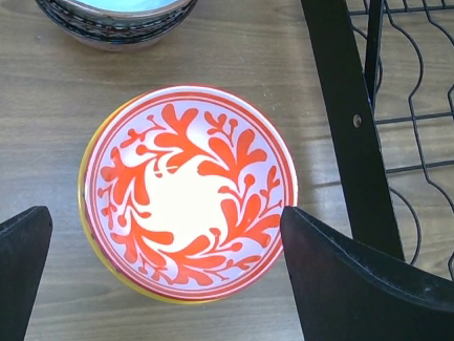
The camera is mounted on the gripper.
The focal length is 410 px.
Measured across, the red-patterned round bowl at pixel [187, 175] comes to 11.8 centimeters.
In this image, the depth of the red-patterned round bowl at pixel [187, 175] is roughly 26.3 centimeters.
